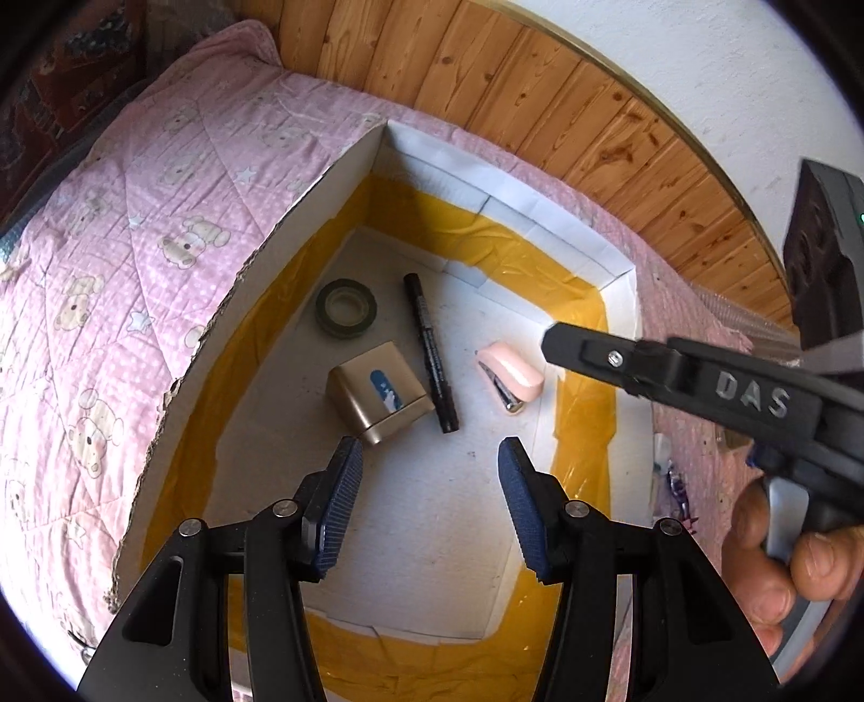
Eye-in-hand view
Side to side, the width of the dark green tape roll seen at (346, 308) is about 47 millimetres.
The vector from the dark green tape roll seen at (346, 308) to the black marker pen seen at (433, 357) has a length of 76 millimetres.
